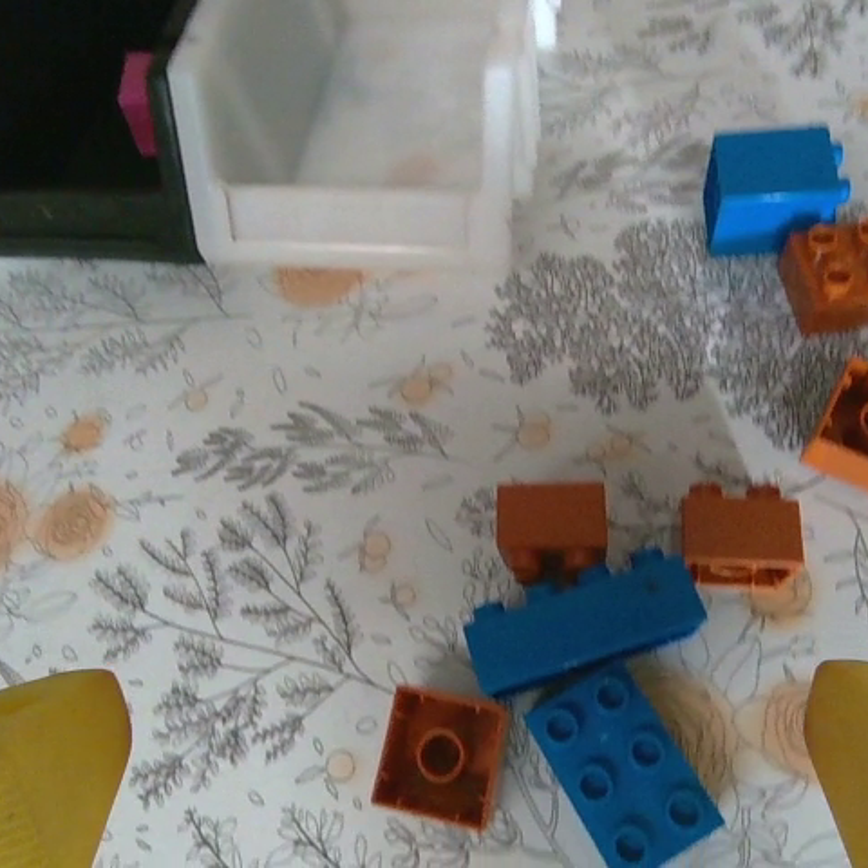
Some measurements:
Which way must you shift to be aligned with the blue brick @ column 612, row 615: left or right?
Right.
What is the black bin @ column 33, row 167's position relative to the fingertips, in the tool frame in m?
Left 0.195 m, then up 0.047 m, then forward 0.275 m.
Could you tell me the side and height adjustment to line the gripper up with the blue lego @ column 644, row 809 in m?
Right 0.047 m, then down 0.092 m.
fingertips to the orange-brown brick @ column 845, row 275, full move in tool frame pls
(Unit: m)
Right 0.127 m, then up 0.021 m, then forward 0.160 m.
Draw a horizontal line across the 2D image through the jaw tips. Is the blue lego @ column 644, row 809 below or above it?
Below.
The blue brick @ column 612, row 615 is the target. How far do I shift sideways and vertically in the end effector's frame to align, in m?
Right 0.041 m, then down 0.053 m.
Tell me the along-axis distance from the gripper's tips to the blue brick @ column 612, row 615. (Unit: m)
0.081 m.
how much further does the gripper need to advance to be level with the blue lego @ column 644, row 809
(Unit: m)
0.052 m.
